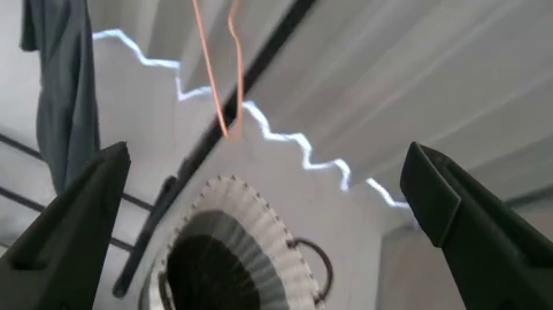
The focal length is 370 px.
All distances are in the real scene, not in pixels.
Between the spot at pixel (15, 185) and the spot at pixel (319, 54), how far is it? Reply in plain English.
Measured point to point, the spot at pixel (319, 54) and the spot at pixel (15, 185) are 0.982 m apart.
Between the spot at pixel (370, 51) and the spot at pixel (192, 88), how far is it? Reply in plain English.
Measured point to point, the spot at pixel (192, 88) and the spot at pixel (370, 51) are 0.679 m apart.
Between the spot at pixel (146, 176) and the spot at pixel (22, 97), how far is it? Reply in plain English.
Measured point to point, the spot at pixel (22, 97) and the spot at pixel (146, 176) are 0.466 m apart.
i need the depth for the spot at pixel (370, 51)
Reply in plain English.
In camera coordinates, the spot at pixel (370, 51) has a depth of 1.103 m.
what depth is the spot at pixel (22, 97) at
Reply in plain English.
The spot at pixel (22, 97) is at a depth of 1.106 m.
